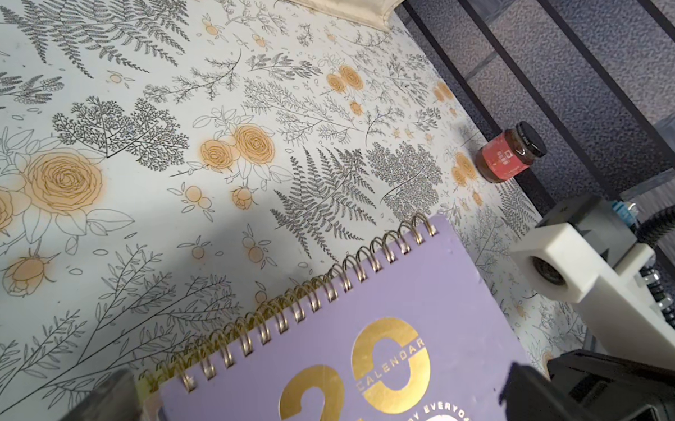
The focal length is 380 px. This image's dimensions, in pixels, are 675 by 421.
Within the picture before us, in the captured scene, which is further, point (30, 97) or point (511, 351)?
point (30, 97)

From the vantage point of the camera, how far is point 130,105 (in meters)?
0.269

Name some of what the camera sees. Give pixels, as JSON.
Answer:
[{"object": "spiral binding", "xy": [292, 300]}]

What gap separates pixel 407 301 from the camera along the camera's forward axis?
185 mm

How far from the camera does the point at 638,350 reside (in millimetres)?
203

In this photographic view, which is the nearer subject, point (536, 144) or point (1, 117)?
point (1, 117)

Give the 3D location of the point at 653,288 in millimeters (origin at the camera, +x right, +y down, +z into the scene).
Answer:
(156, 35, 200)

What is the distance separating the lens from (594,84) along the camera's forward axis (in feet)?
2.046

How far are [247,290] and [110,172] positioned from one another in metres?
0.116

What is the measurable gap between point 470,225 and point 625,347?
0.303 metres

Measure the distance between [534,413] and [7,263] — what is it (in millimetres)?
233

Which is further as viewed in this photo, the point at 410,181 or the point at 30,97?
the point at 410,181

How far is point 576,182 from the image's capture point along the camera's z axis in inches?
26.86

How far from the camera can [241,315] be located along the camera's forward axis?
0.255 metres

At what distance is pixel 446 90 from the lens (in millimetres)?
688

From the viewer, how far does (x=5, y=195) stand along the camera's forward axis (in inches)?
7.78

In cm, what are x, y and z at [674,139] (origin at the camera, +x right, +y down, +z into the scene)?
(50.7, -10.3, 58.8)

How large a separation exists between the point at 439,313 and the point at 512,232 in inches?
16.93
